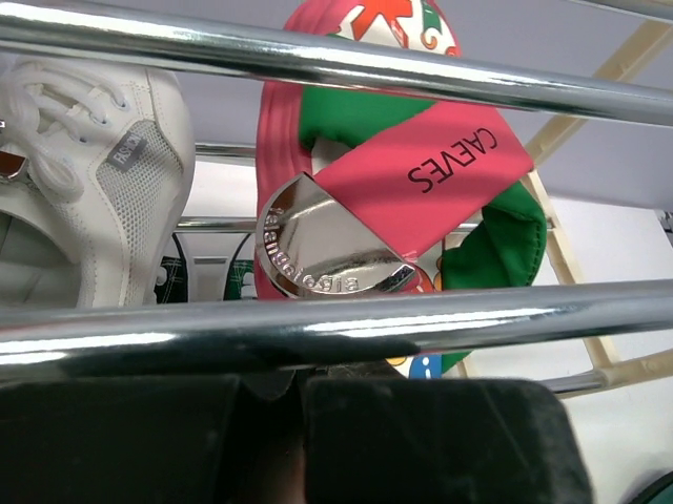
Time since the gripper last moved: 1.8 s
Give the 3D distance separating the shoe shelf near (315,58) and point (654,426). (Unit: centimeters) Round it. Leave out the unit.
60
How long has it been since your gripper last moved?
My gripper last moved 1.8 seconds ago.
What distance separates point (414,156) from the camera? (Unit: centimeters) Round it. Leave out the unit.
14
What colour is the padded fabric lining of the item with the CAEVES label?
green
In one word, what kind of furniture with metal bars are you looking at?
Rack
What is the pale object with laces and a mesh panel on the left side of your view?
a sneaker
